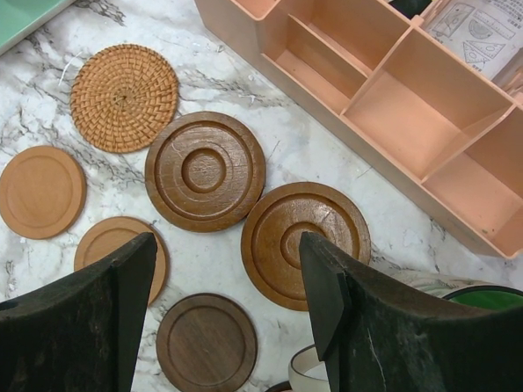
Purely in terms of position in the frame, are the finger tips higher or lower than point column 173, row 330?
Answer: Higher
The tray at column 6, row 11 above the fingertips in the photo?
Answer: Yes
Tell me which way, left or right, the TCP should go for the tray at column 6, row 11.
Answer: Left
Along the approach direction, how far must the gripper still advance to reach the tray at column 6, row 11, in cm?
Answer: 29.2 centimetres
